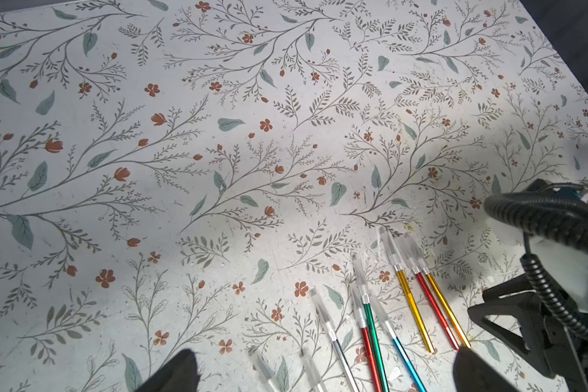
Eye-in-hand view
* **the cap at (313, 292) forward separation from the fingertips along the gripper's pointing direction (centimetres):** 16.6
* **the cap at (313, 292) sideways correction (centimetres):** left 0.9
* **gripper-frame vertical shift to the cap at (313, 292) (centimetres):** down 12.4
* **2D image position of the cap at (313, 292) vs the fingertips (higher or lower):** higher
